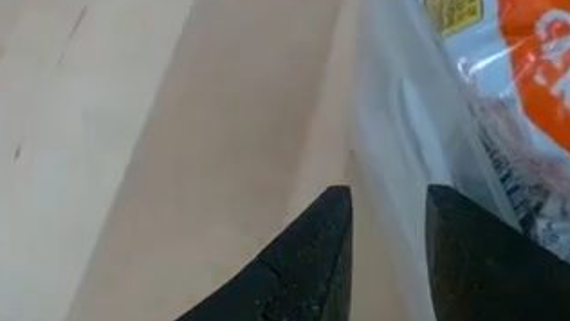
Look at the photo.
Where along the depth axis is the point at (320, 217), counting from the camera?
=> About 9.0 centimetres.
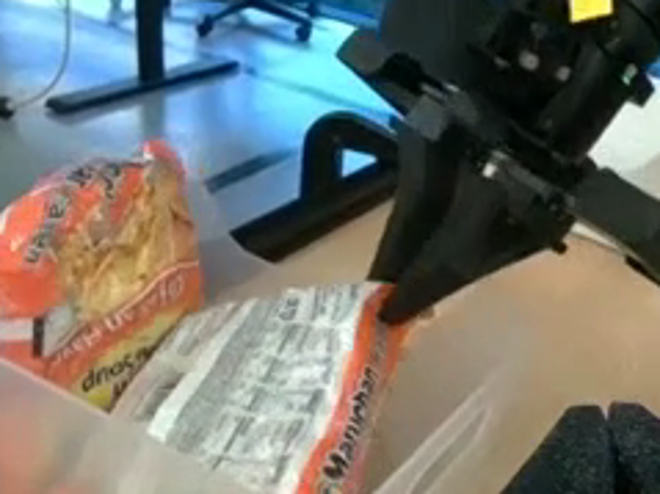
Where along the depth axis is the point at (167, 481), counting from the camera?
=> About 28.7 centimetres.
